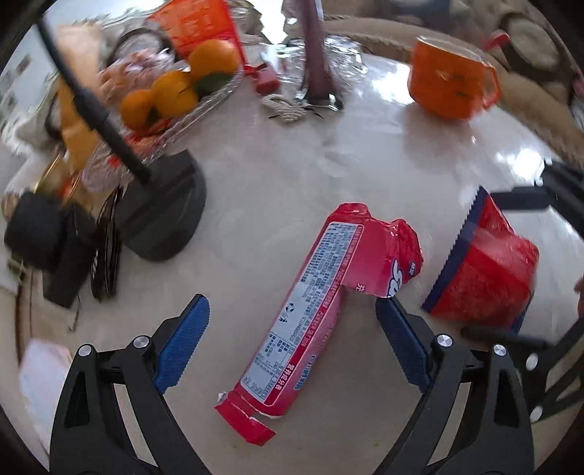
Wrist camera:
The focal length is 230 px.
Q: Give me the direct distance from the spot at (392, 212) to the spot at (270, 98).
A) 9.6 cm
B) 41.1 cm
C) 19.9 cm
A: C) 19.9 cm
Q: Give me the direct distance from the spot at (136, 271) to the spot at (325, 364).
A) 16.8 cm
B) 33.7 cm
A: A) 16.8 cm
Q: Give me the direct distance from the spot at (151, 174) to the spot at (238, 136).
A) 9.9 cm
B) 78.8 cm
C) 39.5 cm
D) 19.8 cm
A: A) 9.9 cm
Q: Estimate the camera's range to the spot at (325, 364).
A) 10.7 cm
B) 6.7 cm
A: A) 10.7 cm
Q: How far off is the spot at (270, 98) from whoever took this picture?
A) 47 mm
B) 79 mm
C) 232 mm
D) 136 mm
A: C) 232 mm
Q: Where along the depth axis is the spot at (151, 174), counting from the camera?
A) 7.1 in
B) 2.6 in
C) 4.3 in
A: A) 7.1 in
